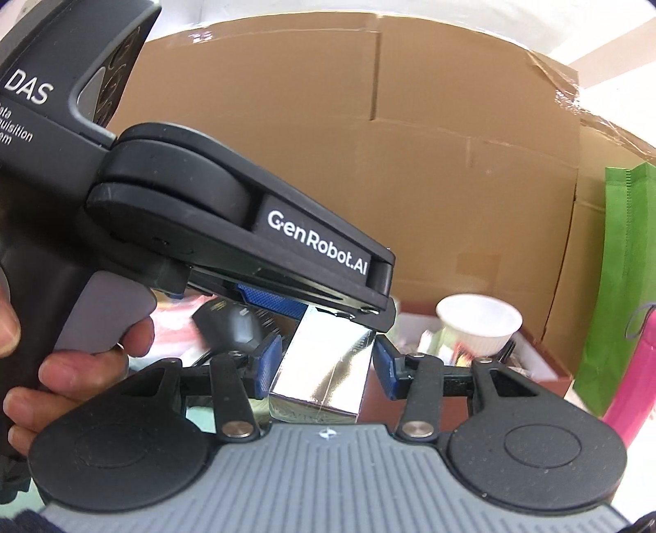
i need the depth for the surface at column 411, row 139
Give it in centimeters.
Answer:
The distance from the camera to the surface at column 411, row 139 is 33.0 cm.
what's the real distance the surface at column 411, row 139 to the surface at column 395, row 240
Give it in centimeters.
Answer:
Going straight from the surface at column 411, row 139 to the surface at column 395, row 240 covers 12.5 cm.
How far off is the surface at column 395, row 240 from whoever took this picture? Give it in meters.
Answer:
Measured from the camera, the surface at column 395, row 240 is 0.368 m away.
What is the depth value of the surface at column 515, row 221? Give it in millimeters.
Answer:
The surface at column 515, row 221 lies at roughly 345 mm from the camera.
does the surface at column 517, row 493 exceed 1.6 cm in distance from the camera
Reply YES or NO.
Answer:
YES
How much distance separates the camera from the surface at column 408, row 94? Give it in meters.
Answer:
Looking through the camera, the surface at column 408, row 94 is about 0.314 m away.
